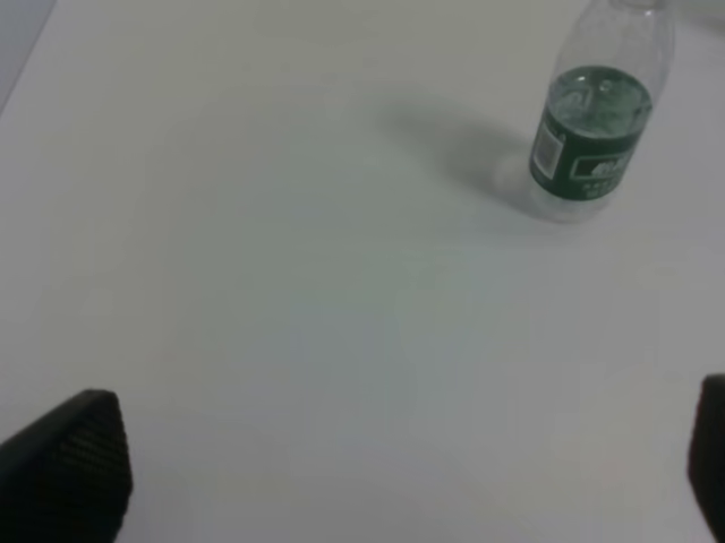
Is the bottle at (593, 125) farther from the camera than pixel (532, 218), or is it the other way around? Pixel (532, 218).
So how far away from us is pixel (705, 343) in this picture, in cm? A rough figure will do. Approx. 37 centimetres.
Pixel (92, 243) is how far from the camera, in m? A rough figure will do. Approx. 0.41 metres.
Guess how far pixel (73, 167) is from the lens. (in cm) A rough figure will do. Approx. 46 centimetres.
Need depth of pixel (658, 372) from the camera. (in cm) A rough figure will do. Approx. 36 centimetres.
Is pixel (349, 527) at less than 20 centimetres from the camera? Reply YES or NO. NO.
